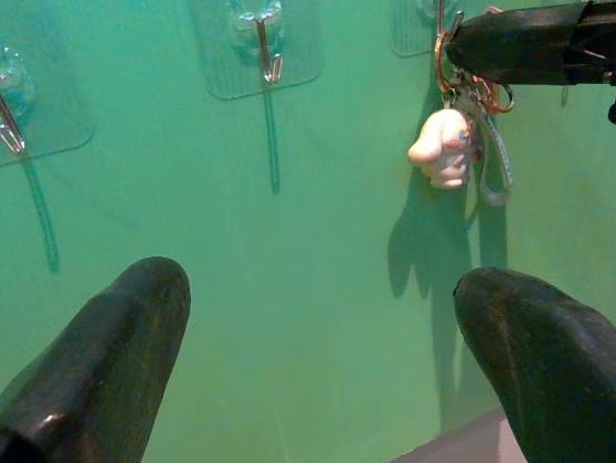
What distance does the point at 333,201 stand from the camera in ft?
0.752

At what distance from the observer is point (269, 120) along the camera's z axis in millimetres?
203

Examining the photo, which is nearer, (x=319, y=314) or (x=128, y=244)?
(x=128, y=244)

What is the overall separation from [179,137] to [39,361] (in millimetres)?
138

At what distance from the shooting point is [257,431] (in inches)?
10.10

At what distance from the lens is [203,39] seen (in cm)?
17.9

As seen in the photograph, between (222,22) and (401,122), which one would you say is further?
(401,122)

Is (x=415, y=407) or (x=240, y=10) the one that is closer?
(x=240, y=10)

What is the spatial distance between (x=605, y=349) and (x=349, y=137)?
0.171m

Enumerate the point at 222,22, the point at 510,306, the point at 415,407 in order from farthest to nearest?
the point at 415,407
the point at 222,22
the point at 510,306

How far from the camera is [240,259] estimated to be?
21.7cm

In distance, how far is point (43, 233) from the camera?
0.572ft

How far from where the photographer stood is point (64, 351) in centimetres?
6.2

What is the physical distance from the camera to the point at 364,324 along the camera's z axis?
10.47 inches

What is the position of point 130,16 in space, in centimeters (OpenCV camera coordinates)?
(-6.5, -7.9, 16.5)

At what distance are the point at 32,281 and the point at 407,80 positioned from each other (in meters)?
0.194

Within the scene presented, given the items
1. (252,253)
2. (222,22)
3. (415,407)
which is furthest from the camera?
(415,407)

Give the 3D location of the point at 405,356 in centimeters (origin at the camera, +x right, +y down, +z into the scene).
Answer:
(6.3, 8.2, 29.1)

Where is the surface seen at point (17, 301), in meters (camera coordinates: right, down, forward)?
(-0.119, 0.028, 0.177)

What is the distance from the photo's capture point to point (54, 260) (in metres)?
0.179

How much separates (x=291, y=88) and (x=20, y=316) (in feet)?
0.495

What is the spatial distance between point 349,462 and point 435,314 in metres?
0.119

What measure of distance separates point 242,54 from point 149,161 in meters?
0.059
